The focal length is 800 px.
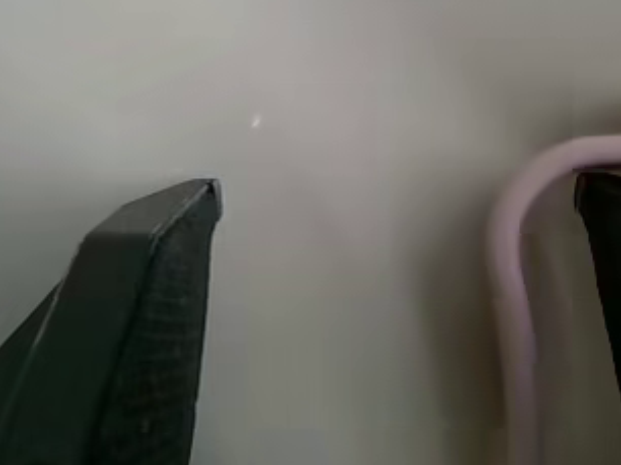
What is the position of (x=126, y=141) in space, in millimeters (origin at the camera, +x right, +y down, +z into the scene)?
(-23, -12, 102)

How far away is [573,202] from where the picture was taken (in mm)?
102

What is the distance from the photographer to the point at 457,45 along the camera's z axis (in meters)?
0.109

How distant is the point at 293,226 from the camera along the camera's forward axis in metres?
0.102

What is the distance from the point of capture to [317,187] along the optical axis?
104mm

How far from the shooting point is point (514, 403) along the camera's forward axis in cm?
9.5

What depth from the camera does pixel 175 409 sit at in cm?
7.9

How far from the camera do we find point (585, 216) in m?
0.095

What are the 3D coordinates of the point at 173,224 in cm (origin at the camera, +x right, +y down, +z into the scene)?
(-1.3, -0.1, 7.9)

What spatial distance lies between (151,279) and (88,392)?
13 millimetres

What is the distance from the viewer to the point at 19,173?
0.099 m

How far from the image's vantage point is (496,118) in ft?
0.354

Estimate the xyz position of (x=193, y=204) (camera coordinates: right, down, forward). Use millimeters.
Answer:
(-12, -3, 85)

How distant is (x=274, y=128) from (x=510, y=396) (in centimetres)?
4.4
